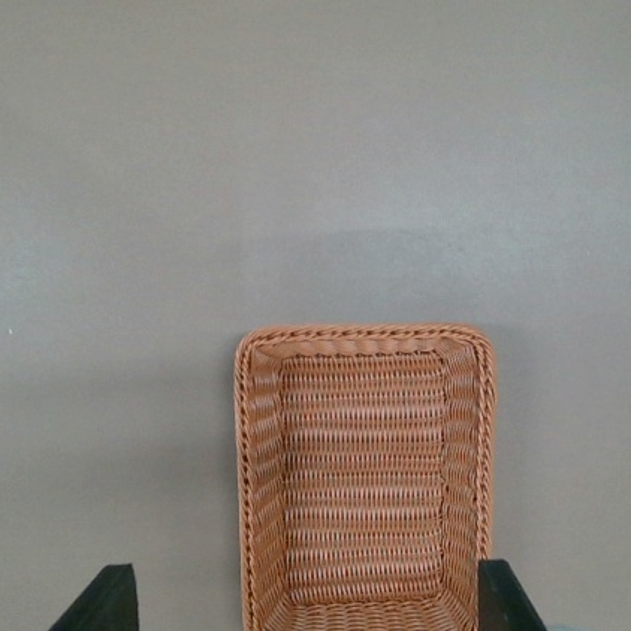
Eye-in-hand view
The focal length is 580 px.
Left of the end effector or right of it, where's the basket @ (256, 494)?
Left.

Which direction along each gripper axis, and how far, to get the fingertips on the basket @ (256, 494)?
0.073 m to the left / 0.117 m down / 0.394 m forward.

